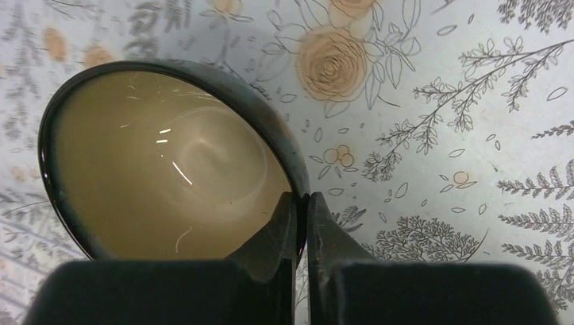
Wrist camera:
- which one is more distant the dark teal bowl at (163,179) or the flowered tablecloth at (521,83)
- The dark teal bowl.
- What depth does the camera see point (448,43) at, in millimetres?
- Approximately 162 millimetres.
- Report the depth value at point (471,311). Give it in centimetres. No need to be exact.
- Approximately 3 centimetres.
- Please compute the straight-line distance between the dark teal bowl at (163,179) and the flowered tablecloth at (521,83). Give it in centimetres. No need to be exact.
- Approximately 19 centimetres.
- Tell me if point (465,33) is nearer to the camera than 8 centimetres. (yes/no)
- No.
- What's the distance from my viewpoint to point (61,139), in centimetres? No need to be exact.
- Approximately 16 centimetres.
